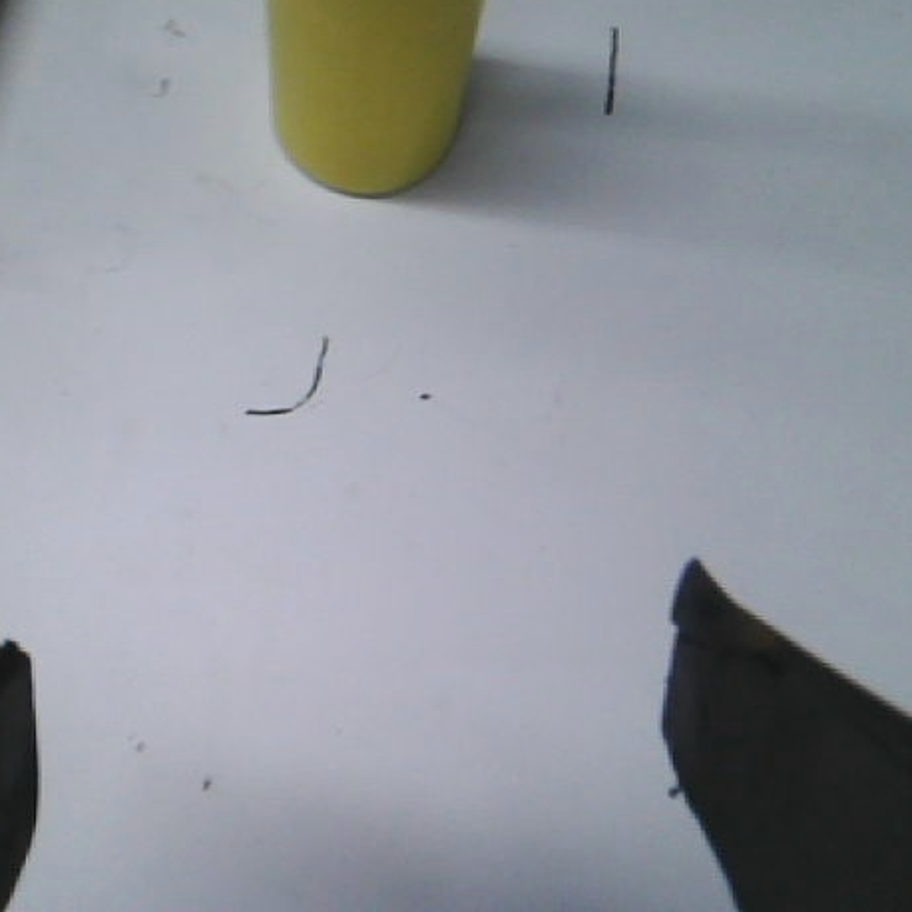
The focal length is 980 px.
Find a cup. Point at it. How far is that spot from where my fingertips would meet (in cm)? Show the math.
Where the fingertips would meet: pixel (347, 680), depth: about 11.7 cm
Cup: pixel (371, 30), depth: about 25.9 cm
Ahead = object depth - fingertip depth = 25.9 - 11.7 = 14.2 cm
Right of the fingertips: about 1.0 cm
Down from the fingertips: about -13.2 cm
Total distance = sqrt(ahead^2 + right^2 + down^2) = sqrt(14.2^2 + 1.0^2 + (-13.2)^2) = 19.4 cm
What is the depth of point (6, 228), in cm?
32.5
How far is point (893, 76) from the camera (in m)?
0.355
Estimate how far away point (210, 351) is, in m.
0.313
